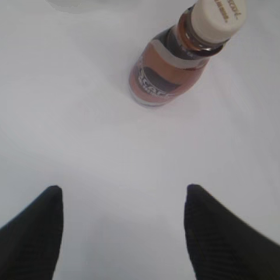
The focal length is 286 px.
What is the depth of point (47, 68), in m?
0.310
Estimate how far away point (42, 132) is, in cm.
30.0
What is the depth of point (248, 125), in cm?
34.5
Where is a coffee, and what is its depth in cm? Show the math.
Pixel: (178, 65)
Opposite edges: (166, 30), (206, 64)
Apparent size = √((206 − 166)² + (64 − 30)²) = 52 px
Physical size ≈ 4.2 cm
Depth = focal length × physical size / apparent size = 286 × 4.2 / 52 = 23.1 cm
